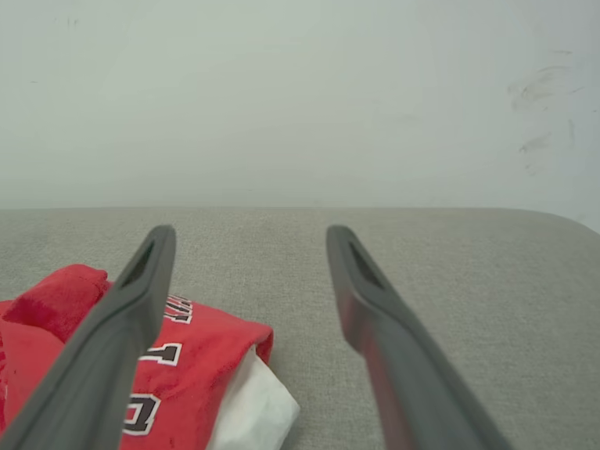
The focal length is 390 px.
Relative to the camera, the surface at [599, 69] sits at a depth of 61.7 cm.
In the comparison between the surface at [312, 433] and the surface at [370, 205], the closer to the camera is the surface at [312, 433].
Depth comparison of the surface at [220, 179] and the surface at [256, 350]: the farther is the surface at [220, 179].
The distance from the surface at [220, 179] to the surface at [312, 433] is 53.0 cm.
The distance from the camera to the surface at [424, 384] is 6.8 cm.
